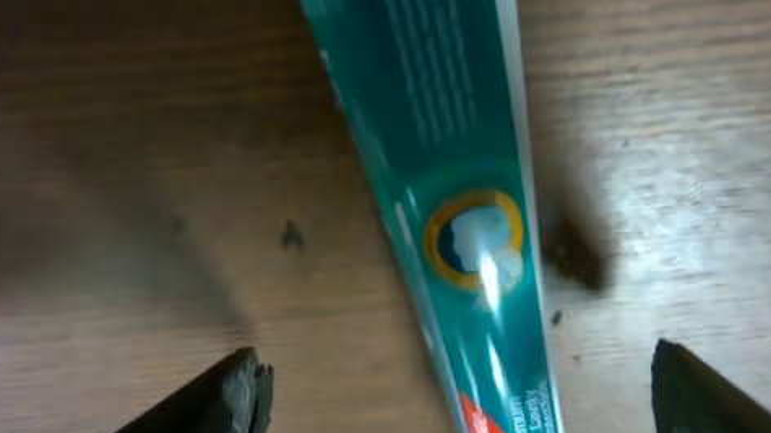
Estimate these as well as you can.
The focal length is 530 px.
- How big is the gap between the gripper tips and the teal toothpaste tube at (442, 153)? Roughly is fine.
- 2 inches
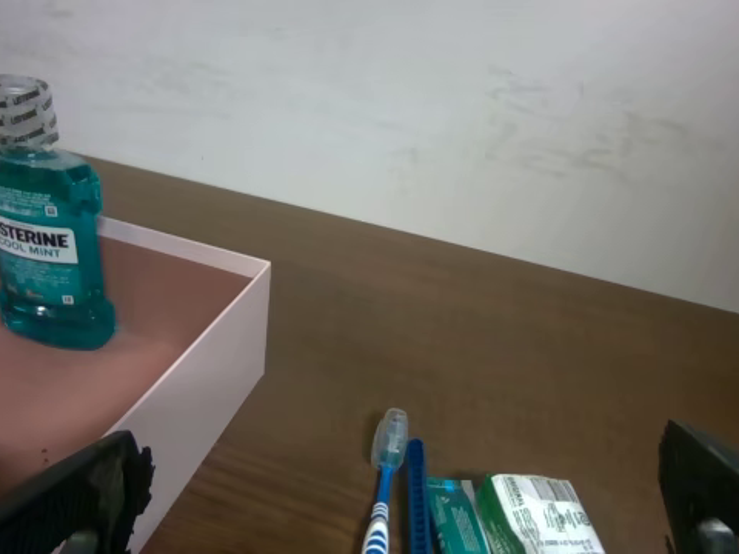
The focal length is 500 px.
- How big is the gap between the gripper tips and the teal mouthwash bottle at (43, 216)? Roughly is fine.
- 11 inches
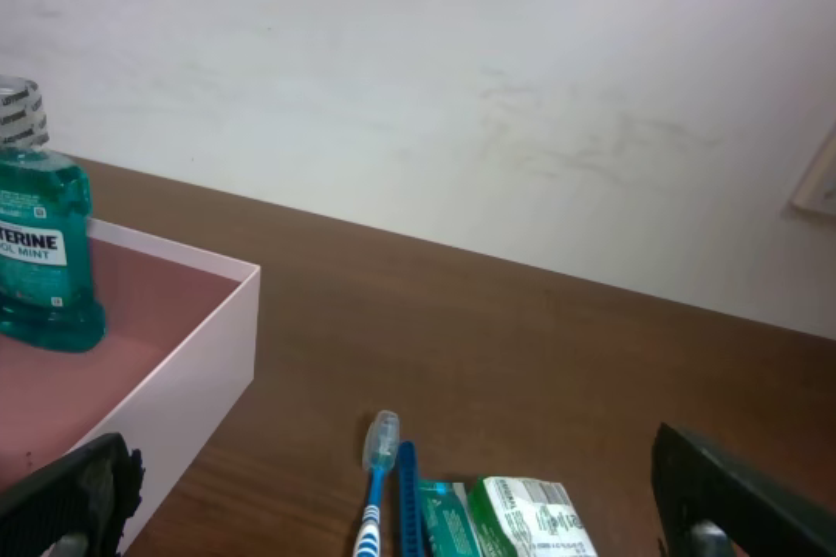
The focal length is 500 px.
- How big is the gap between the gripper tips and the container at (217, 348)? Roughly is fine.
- 8 inches
